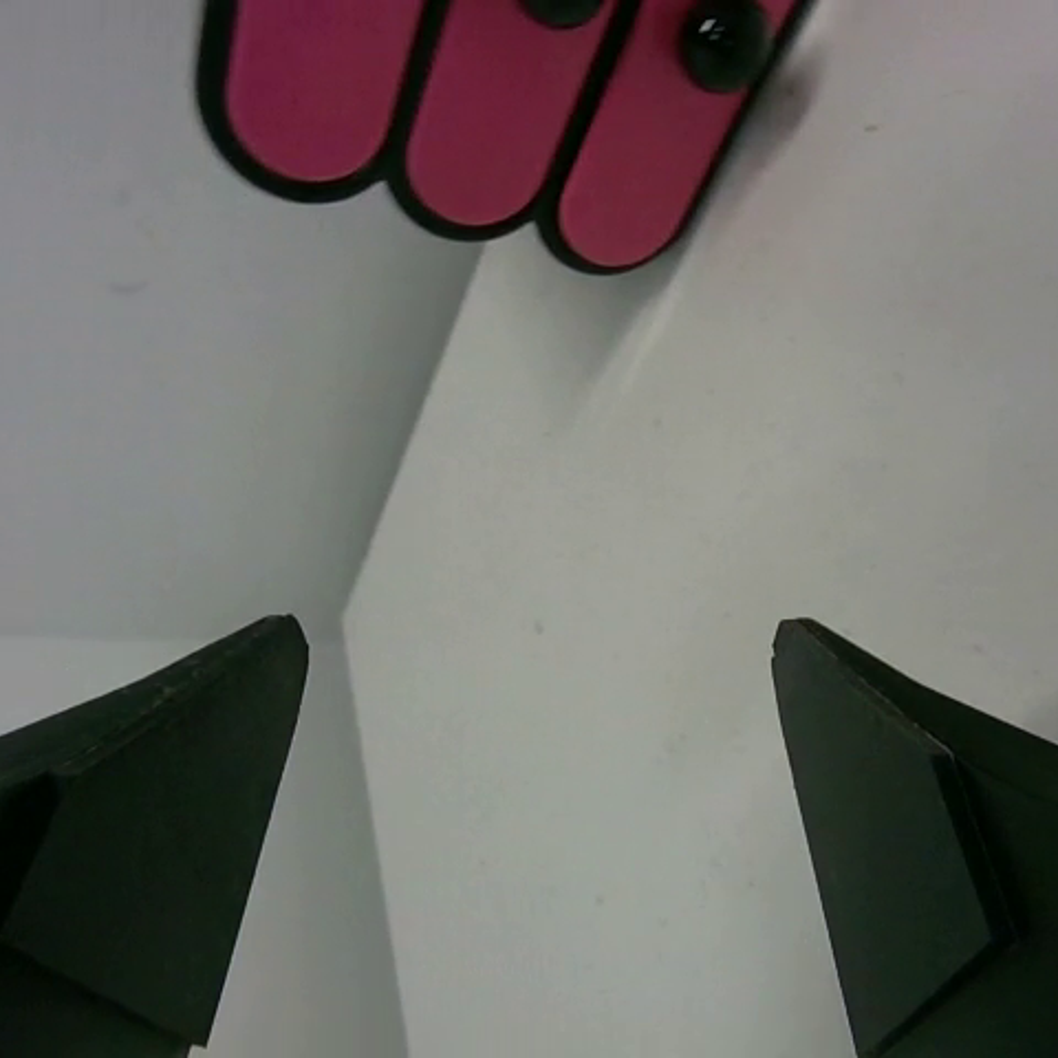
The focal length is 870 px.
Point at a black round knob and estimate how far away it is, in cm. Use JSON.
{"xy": [724, 42], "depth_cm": 26.7}
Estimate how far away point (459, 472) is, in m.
0.541
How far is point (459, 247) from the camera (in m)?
0.594
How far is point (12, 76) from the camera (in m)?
0.463
